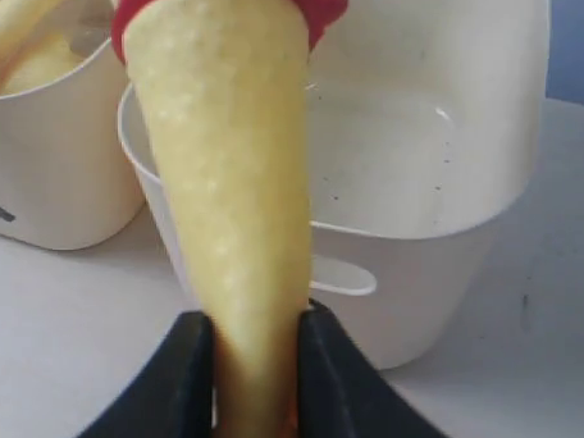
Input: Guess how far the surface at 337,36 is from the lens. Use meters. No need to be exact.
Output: 0.45
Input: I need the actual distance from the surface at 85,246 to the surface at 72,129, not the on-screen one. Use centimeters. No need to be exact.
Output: 10
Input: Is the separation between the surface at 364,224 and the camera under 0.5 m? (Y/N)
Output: Y
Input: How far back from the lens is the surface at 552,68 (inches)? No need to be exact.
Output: 23
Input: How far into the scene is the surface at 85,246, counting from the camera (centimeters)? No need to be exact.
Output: 40
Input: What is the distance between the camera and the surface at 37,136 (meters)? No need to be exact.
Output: 0.31
